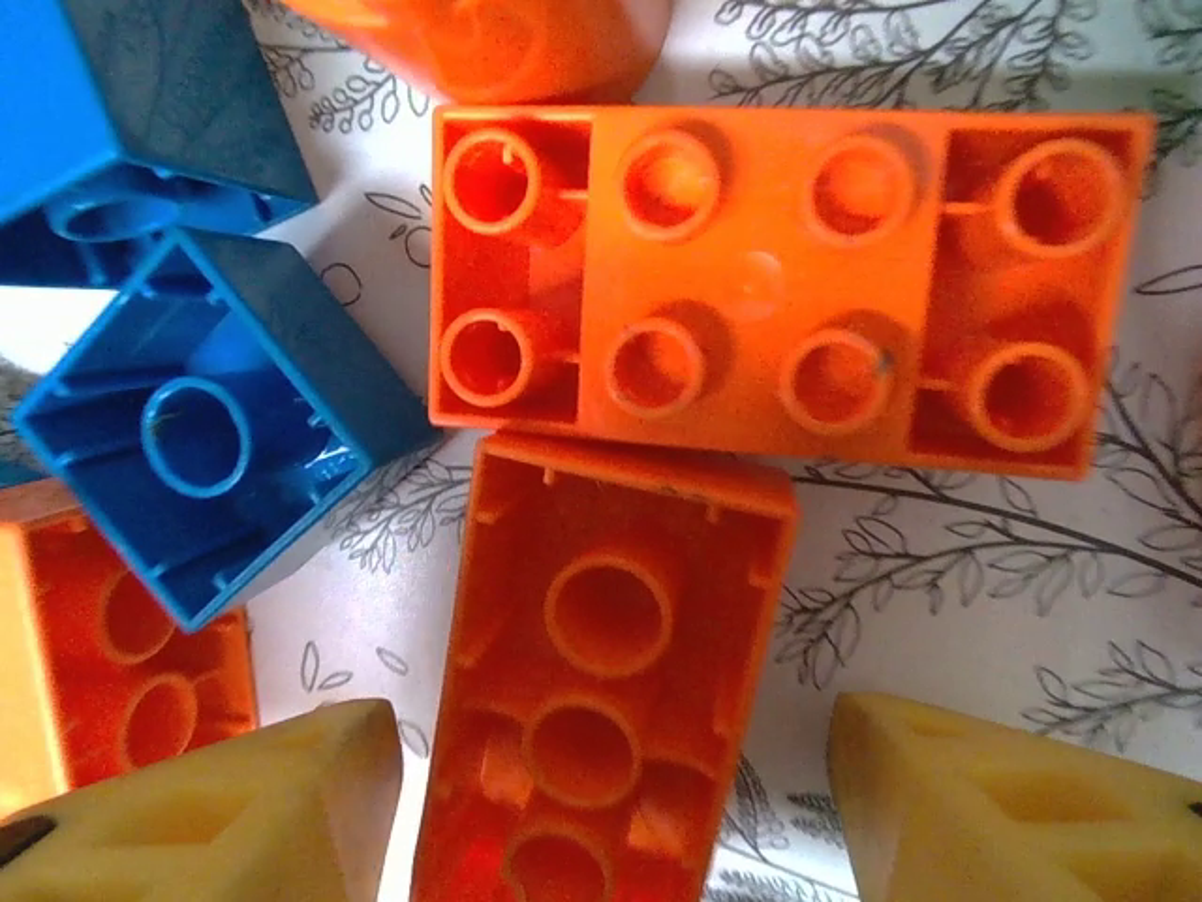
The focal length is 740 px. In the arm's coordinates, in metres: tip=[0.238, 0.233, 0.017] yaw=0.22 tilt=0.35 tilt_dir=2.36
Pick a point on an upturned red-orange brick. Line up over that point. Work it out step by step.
Upturned red-orange brick: at (601, 639)
Going straight down, the gripper lands at: (615, 730)
Error right in the image ≈ 0.001 m
Error up in the image ≈ 0.018 m
Image right, in the arm's axes = (cos(yaw), sin(yaw)) = (cos(0.22), sin(0.22)) = (0.976, 0.218)
Image up, in the arm's axes = (-sin(yaw), cos(yaw)) = (-0.218, 0.976)
Move = error right · image right + error up · image up = 0.001 · (0.976, 0.218) + 0.018 · (-0.218, 0.976) = (-0.003, 0.018) m
Goal = tip + move = (0.238, 0.233) + (-0.003, 0.018) = (0.235, 0.251) m
Length of the move = √((-0.003)² + 0.018²) = 0.018 m
Lined up already (within 0.02 m)? 0.018 < 0.02, so yes
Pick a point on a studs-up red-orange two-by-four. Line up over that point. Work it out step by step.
Studs-up red-orange two-by-four: at (789, 282)
Going straight down, the gripper lands at: (615, 730)
Error right in the image ≈ 0.019 m
Error up in the image ≈ 0.054 m
Image right, in the arm's axes = (cos(yaw), sin(yaw)) = (cos(0.22), sin(0.22)) = (0.976, 0.218)
Image up, in the arm's axes = (-sin(yaw), cos(yaw)) = (-0.218, 0.976)
Move = error right · image right + error up · image up = 0.019 · (0.976, 0.218) + 0.054 · (-0.218, 0.976) = (0.007, 0.057) m
Goal = tip + move = (0.238, 0.233) + (0.007, 0.057) = (0.245, 0.290) m
Length of the move = √(0.007² + 0.057²) = 0.057 m
Lined up already (within 0.02 m)? 0.057 ≥ 0.02, so no
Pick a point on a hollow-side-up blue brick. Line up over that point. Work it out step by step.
Hollow-side-up blue brick: at (207, 451)
Going straight down, the gripper lands at: (615, 730)
Error right in the image ≈ -0.045 m
Error up in the image ≈ 0.038 m
Image right, in the arm's axes = (cos(yaw), sin(yaw)) = (cos(0.22), sin(0.22)) = (0.976, 0.218)
Image up, in the arm's axes = (-sin(yaw), cos(yaw)) = (-0.218, 0.976)
Move = error right · image right + error up · image up = -0.045 · (0.976, 0.218) + 0.038 · (-0.218, 0.976) = (-0.052, 0.027) m
Goal = tip + move = (0.238, 0.233) + (-0.052, 0.027) = (0.186, 0.260) m
Length of the move = √((-0.052)² + 0.027²) = 0.059 m
Lined up already (within 0.02 m)? 0.059 ≥ 0.02, so no
